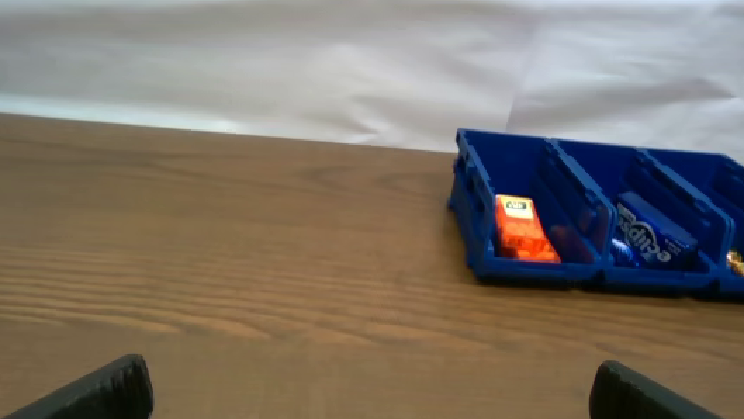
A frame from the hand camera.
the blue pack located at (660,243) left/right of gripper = right
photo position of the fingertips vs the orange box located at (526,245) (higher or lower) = lower
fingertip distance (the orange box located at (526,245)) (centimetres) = 32.6
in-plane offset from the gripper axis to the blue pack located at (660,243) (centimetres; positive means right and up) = [24.3, -12.2]
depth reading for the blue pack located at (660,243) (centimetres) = 39.6
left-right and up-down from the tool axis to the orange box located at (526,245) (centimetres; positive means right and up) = [12.4, -12.0]
